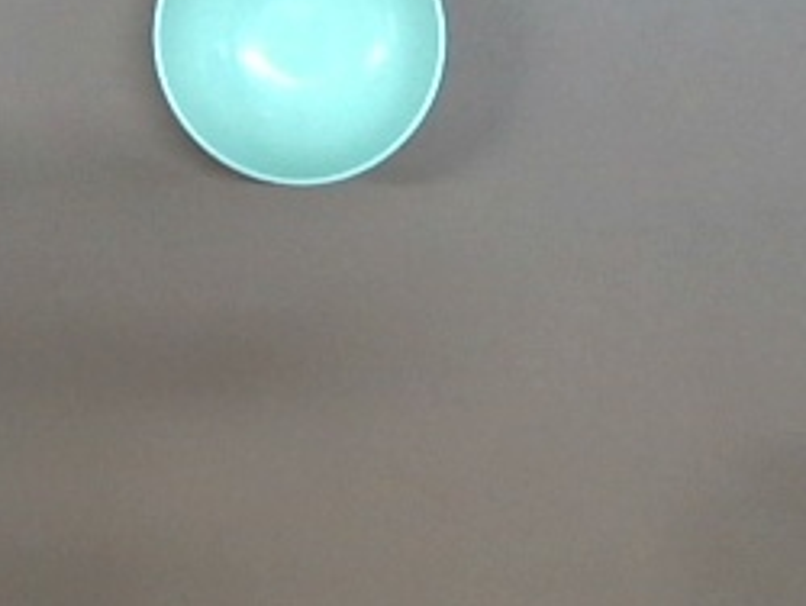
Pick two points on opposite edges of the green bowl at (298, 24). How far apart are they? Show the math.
Real span ~ 13.6 cm
Edges: (156, 38), (443, 38)
Span in pixels = 443 - 156 = 287 px
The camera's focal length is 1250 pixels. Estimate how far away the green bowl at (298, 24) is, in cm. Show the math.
Depth = focal length * real span / span in pixels = 1250 * 13.6 / 287 = 59.2 cm
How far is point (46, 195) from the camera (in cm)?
65.6
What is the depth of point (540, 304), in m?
0.657
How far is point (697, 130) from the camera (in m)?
0.635
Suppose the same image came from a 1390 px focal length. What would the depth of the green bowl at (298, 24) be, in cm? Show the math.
Depth = focal length * real span / span in pixels = 1390 * 13.6 / 287 = 65.9 cm
